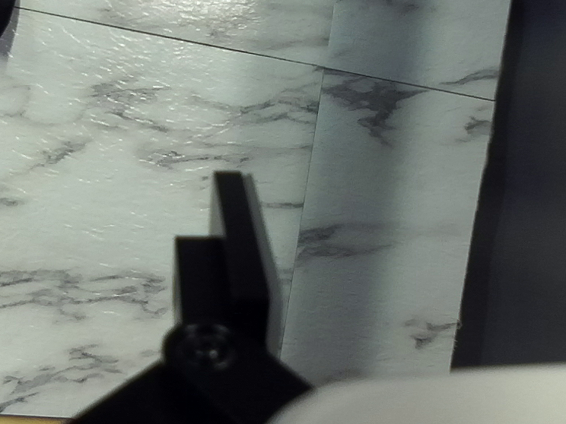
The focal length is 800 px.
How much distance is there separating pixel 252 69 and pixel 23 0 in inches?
6.80

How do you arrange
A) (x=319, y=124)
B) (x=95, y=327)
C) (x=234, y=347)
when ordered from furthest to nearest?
(x=319, y=124), (x=95, y=327), (x=234, y=347)

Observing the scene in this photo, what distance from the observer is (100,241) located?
0.550 meters

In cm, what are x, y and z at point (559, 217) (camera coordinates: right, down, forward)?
(20.5, 0.3, 65.9)

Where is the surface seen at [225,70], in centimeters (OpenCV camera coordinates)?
(-4.2, -10.3, 57.9)

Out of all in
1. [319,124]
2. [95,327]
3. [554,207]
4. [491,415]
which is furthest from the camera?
[554,207]

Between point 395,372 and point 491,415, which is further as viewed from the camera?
point 395,372

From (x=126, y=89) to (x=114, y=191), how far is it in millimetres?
72

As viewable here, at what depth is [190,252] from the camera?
13.3cm

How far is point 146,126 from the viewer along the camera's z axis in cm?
55.7

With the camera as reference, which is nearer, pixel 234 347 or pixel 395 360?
pixel 234 347

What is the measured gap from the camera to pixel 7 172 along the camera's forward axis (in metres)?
0.516

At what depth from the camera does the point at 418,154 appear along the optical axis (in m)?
0.658

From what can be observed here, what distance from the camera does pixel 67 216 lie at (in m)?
0.538

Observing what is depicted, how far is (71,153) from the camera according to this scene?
535mm

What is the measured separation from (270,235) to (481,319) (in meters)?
0.214

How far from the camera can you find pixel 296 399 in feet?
0.302

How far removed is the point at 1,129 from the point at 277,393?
0.459 meters

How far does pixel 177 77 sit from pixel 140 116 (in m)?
0.039

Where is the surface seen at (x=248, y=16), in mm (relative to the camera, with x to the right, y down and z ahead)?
(-26, -142, 582)

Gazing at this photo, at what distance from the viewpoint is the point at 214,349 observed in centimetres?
10.5

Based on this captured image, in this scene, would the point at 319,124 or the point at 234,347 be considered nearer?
the point at 234,347

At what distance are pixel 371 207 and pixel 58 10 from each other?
0.927ft
